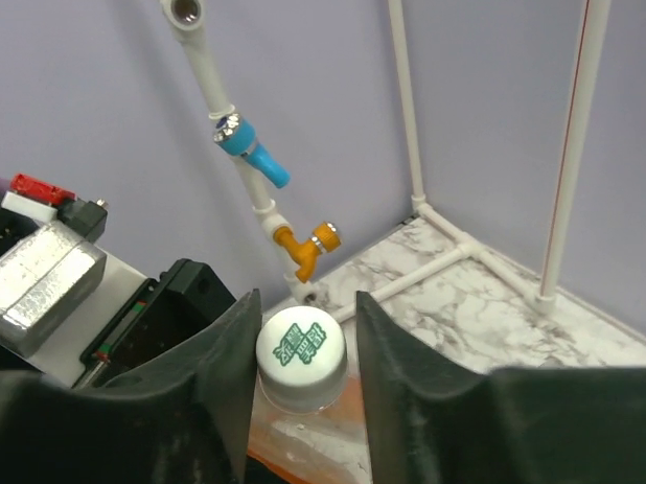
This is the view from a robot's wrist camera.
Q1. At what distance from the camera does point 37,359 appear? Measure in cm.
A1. 16.7 centimeters

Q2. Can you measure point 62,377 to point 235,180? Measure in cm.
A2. 58.6 centimeters

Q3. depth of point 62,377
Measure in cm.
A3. 17.5 centimeters

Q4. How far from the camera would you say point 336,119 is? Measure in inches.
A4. 31.2 inches

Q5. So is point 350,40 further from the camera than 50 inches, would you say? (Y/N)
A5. N

